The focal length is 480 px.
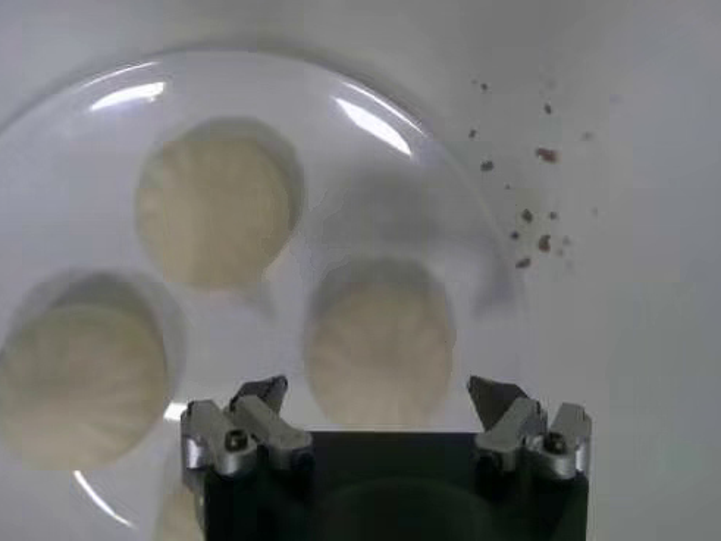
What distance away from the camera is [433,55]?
11.56 inches

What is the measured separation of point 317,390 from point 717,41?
34.5 centimetres

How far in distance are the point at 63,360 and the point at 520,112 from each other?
11.60 inches

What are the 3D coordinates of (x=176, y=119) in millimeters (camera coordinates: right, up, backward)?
(-98, 81, -256)

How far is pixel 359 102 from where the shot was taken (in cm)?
26.9

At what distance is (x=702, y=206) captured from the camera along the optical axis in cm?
31.5

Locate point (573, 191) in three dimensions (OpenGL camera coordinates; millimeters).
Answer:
(134, 50, -304)

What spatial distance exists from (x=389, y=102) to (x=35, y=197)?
194 mm

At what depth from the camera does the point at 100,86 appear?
243 mm

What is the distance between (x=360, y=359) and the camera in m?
0.277

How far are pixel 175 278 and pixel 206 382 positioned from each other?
0.196ft

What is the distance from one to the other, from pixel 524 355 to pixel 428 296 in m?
0.069

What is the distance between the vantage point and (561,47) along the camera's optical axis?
305 millimetres

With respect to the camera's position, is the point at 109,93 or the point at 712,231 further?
the point at 712,231

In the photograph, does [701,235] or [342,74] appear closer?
[342,74]

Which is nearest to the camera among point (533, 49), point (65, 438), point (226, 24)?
point (65, 438)

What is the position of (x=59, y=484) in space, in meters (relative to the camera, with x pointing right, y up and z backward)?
(-0.159, -0.113, -0.250)

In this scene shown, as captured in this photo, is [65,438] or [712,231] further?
[712,231]

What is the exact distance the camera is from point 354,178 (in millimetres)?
275

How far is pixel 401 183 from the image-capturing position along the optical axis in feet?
0.909

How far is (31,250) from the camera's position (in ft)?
0.807

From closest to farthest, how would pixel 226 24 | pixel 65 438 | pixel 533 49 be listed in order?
pixel 65 438
pixel 226 24
pixel 533 49

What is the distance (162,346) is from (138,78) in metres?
0.141
